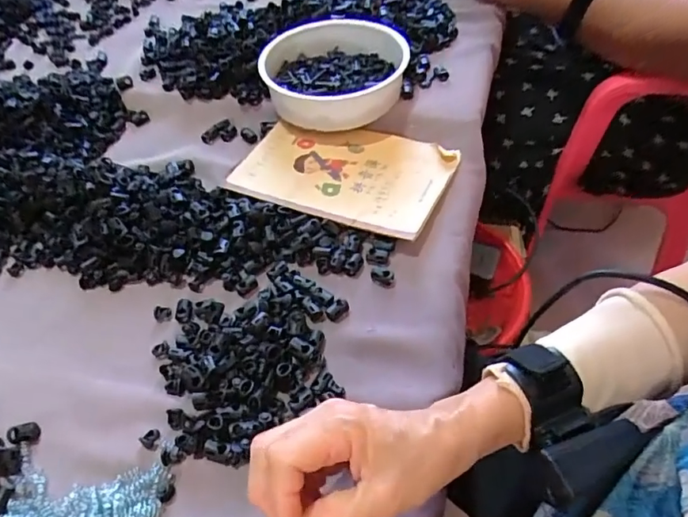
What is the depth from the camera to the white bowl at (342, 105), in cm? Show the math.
Opposite edges: (257, 62), (409, 62)
Physical size parallel to the image plane ≈ 17.5 cm
Size in the image = 409 − 257 = 152 px
Focal length ≈ 500 px
Distance from the camera = focal length × physical size / size in the image = 500 × 17.5 / 152 = 57.6 cm
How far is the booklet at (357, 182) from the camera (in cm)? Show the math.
Opposite edges: (252, 149), (441, 198)
Physical size parallel to the image plane ≈ 20.3 cm
Size in the image = √((441 − 252)² + (198 − 149)²) = 195 px
Distance from the camera = focal length × physical size / size in the image = 500 × 20.3 / 195 = 52.1 cm
